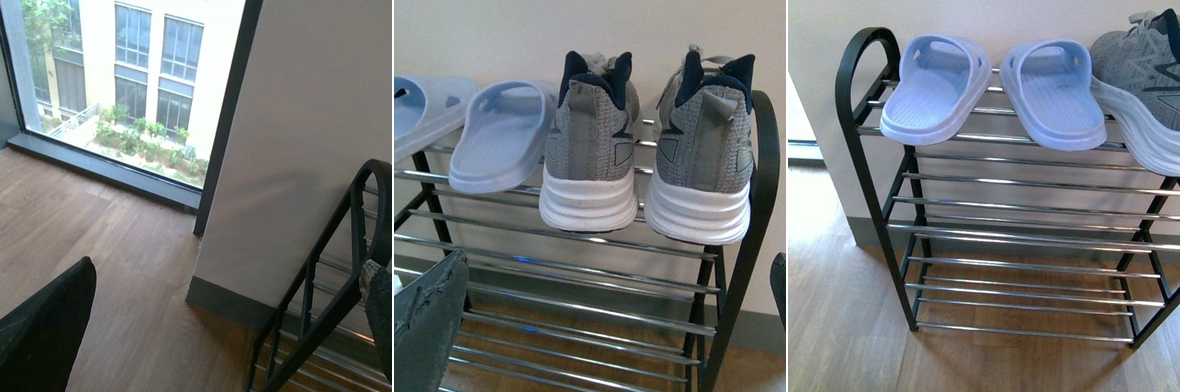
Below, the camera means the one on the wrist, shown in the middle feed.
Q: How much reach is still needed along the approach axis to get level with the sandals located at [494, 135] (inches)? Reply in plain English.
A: Counting only the direction the gripper points, the sandals located at [494, 135] is ahead of the jaw tips by 11.5 inches.
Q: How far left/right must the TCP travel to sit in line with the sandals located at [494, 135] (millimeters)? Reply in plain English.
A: The lateral move that lines the hand up with the sandals located at [494, 135] is 112 millimeters left.
